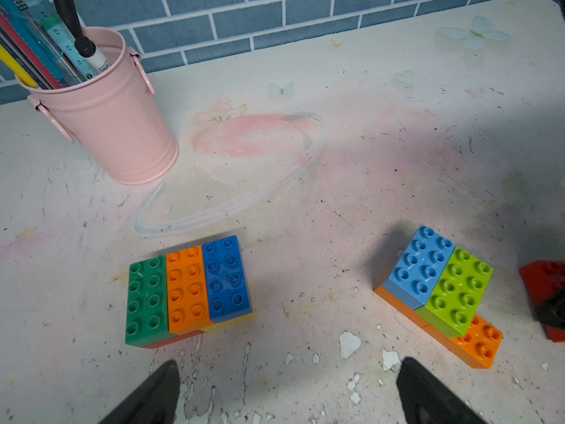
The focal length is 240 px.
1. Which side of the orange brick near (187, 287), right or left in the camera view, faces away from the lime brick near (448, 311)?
left
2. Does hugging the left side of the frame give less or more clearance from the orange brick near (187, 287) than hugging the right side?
less
